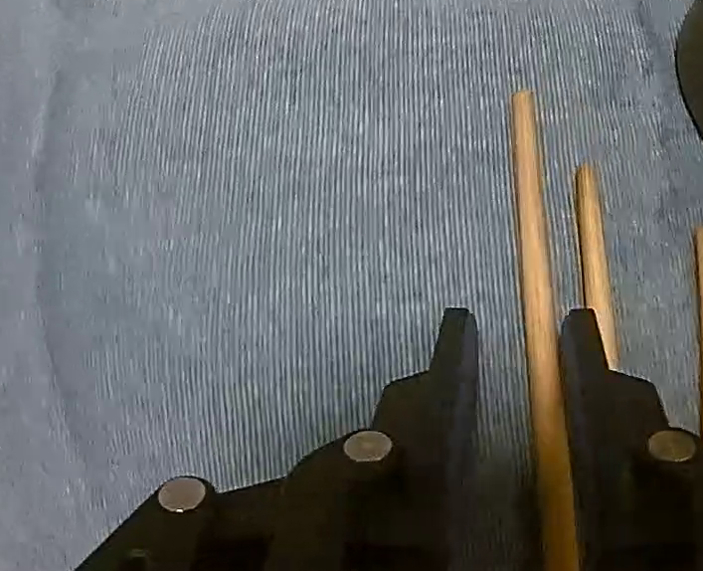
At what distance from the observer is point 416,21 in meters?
0.145

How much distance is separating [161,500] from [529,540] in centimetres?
7.6

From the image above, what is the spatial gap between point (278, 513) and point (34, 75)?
14.1cm

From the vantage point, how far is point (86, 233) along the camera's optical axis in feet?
0.458

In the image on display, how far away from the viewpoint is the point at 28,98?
0.150 m

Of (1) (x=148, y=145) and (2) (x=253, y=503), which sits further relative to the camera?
(1) (x=148, y=145)

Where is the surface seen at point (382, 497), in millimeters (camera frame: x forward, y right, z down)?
(77, 3, 28)

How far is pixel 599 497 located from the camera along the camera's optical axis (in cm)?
7.0

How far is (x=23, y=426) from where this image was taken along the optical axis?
131 mm

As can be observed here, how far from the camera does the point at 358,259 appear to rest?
0.133 m

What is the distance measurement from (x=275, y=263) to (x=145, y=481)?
0.190ft

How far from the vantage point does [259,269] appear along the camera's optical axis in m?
0.134

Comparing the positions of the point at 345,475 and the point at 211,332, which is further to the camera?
the point at 211,332

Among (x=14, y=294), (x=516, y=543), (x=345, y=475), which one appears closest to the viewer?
(x=345, y=475)

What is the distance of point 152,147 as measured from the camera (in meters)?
0.143

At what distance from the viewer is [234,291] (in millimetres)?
134

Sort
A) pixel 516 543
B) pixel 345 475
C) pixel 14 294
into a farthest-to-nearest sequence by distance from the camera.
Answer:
pixel 14 294 > pixel 516 543 > pixel 345 475

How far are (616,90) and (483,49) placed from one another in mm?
36

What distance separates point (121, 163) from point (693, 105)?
14.5 centimetres

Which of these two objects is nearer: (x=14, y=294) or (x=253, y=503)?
(x=253, y=503)

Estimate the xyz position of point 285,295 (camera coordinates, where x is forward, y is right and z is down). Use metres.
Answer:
(0.133, -0.014, 0.002)

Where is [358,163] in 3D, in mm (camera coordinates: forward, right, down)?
(138, 1, -27)

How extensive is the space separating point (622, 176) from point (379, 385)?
0.243 feet
